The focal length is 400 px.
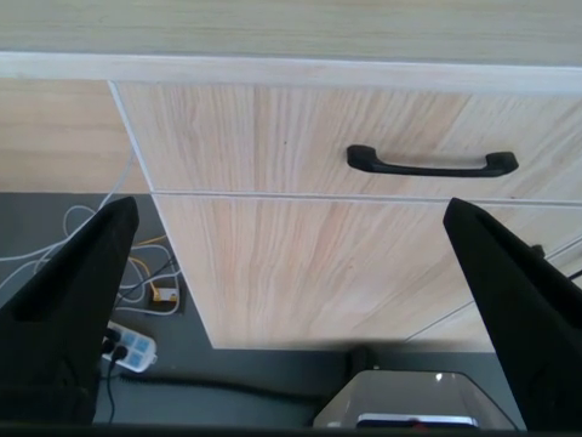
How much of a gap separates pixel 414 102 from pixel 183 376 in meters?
0.845

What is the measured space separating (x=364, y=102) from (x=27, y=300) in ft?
0.733

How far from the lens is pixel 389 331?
2.623 ft

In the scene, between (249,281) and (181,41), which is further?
(249,281)

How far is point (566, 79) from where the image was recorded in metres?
0.248

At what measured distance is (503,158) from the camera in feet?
1.010

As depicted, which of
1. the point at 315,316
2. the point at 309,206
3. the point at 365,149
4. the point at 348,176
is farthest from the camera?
the point at 315,316

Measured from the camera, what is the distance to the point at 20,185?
1.023 metres

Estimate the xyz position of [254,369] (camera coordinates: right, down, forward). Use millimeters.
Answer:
(-86, 351, 932)

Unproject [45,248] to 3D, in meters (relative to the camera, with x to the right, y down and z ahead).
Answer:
(-0.623, 0.075, 0.989)

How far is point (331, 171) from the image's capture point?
32.2 centimetres

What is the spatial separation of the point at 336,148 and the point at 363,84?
0.208ft

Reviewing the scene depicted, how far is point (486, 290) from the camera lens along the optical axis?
110 millimetres

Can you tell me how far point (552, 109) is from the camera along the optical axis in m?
0.271

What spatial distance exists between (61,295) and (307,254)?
385 mm

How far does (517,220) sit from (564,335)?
1.194 ft

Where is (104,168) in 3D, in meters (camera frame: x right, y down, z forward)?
(-0.462, -0.126, 0.979)

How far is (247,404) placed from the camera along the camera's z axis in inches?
35.42

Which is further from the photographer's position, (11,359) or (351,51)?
(351,51)

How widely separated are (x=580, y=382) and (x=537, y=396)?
0.56 inches

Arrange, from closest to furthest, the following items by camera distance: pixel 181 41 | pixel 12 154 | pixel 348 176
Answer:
pixel 181 41 < pixel 348 176 < pixel 12 154

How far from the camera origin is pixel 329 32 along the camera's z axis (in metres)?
0.235

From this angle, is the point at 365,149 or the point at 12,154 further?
the point at 12,154
